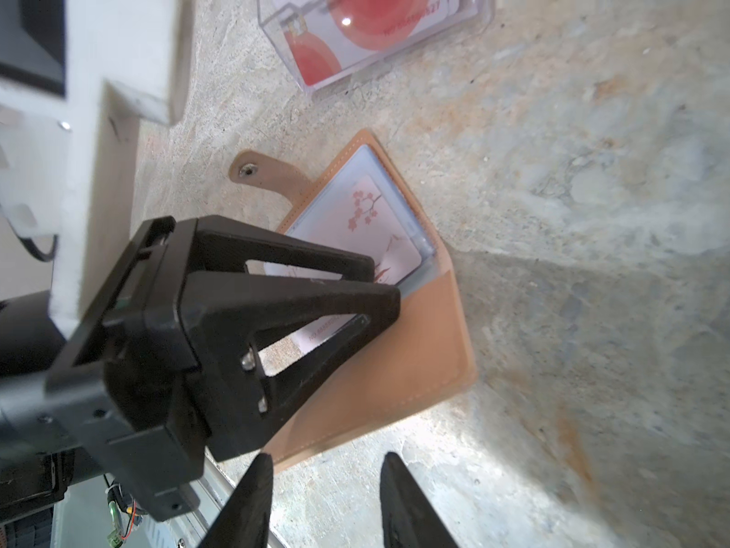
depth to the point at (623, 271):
0.120 m
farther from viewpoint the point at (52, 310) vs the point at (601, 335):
the point at (601, 335)
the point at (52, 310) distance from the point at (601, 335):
0.179 m
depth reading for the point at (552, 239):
0.132 m
